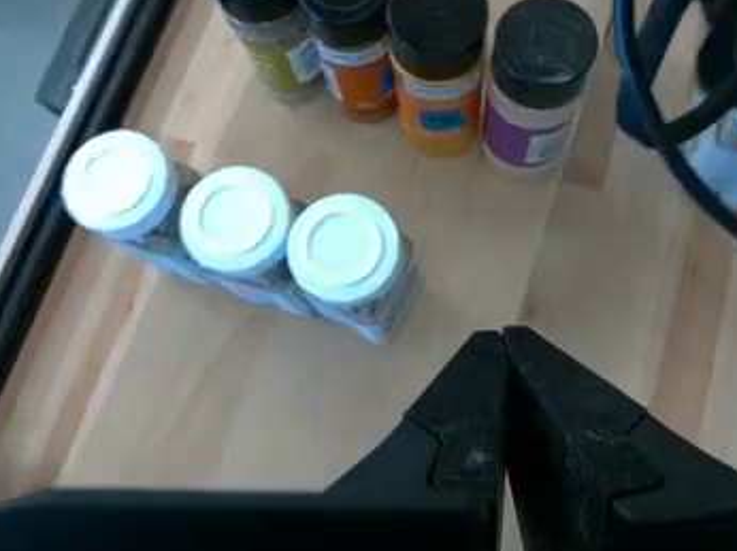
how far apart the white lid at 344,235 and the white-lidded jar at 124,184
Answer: 3.7 inches
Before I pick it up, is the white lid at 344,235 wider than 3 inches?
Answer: no
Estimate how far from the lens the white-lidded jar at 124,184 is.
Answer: 11.2 inches
